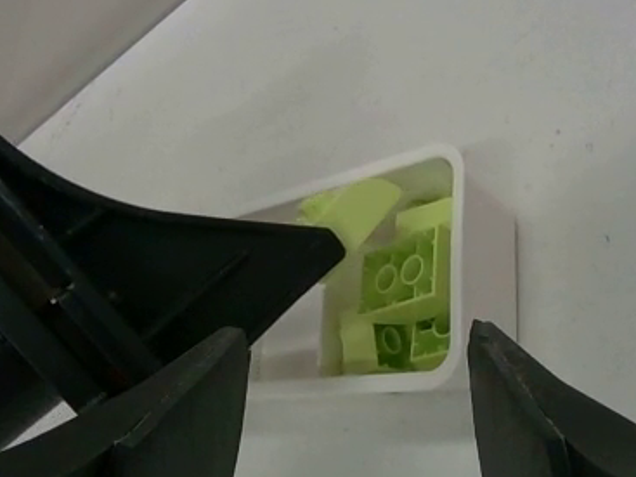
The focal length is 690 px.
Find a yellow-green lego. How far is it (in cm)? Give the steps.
Pixel: (406, 276)
Opposite edges: (404, 236), (404, 323)
Apparent size = 323 − 236 = 87 px
Real size ≈ 3.7 cm
Distance from the camera = focal length × real size / apparent size = 690 × 3.7 / 87 = 29.3 cm
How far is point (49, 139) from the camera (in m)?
0.733
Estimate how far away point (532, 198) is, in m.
0.315
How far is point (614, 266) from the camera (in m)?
0.280
